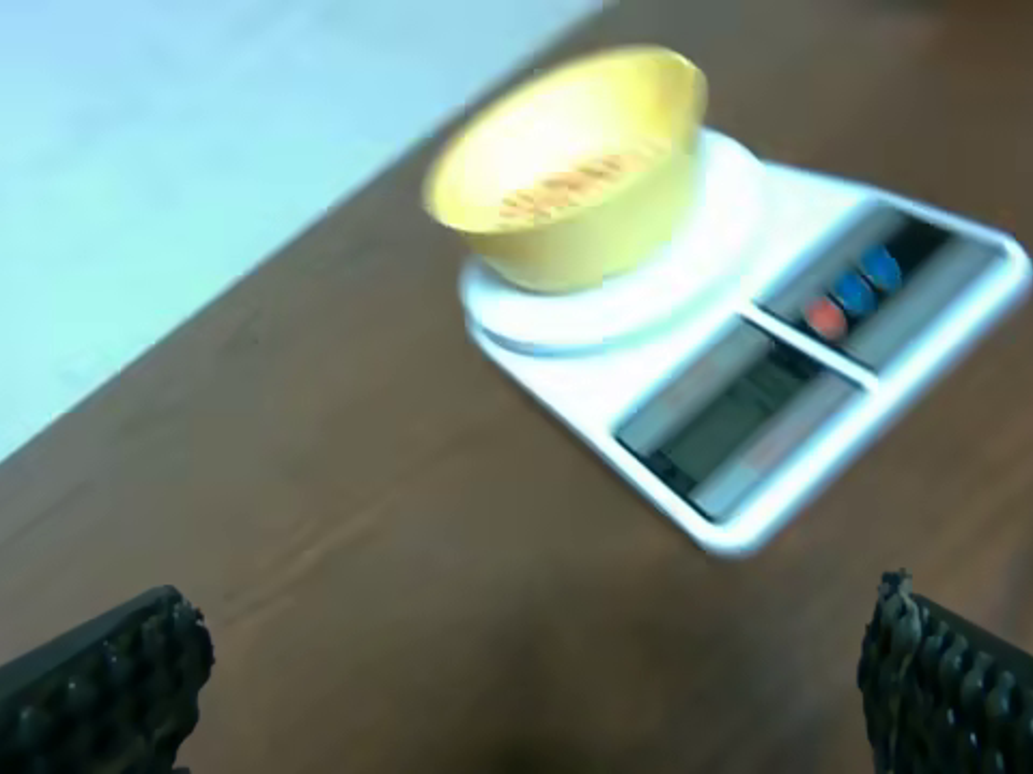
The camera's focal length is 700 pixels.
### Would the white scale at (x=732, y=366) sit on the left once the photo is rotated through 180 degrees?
yes

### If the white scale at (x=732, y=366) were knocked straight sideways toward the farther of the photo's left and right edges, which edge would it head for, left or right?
left

